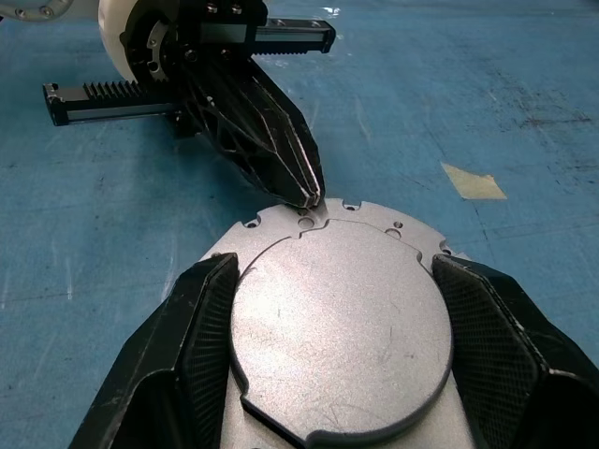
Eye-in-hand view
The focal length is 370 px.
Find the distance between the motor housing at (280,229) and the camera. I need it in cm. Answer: 10.9 centimeters
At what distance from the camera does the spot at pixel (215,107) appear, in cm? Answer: 12.7 centimeters
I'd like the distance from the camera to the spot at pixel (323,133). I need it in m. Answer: 0.215 meters
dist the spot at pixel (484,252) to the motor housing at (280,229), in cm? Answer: 10.8 centimeters
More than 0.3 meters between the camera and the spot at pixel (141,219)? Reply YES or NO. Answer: NO
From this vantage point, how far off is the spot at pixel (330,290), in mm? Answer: 90 millimeters
